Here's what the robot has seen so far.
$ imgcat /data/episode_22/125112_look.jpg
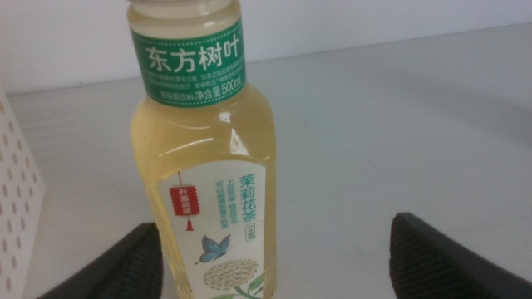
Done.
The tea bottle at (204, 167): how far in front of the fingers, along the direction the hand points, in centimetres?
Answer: 3.3 centimeters
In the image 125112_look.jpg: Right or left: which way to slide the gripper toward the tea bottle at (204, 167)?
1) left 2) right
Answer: 1
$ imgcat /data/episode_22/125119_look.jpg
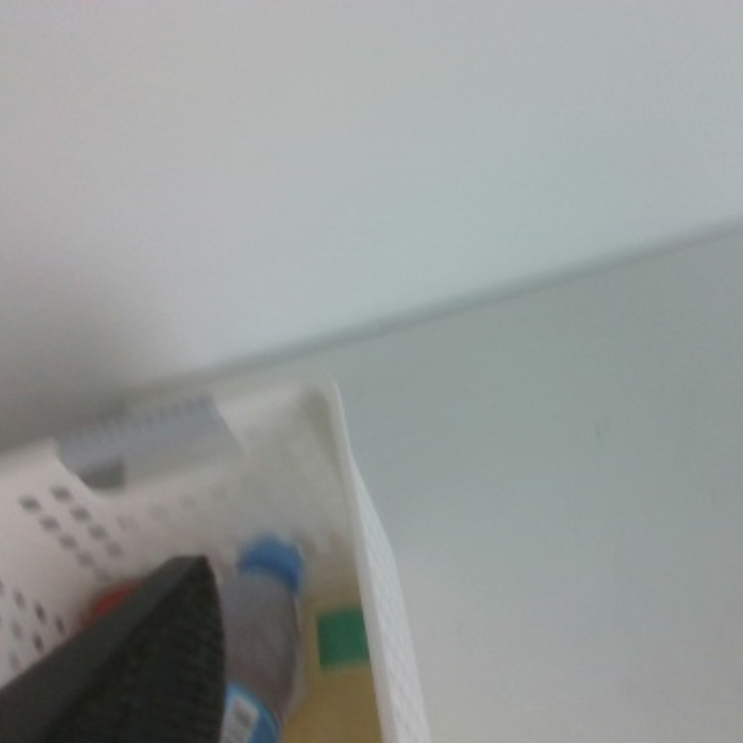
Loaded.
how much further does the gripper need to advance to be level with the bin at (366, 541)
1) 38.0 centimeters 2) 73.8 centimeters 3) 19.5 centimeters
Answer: 3
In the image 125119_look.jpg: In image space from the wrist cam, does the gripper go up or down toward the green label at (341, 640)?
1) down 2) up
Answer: 1
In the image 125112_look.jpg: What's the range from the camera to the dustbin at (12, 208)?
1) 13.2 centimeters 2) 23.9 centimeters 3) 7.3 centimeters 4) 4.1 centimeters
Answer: 2
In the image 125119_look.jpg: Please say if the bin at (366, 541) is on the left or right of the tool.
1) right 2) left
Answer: 2
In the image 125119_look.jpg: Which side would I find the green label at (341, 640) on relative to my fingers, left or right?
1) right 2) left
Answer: 2
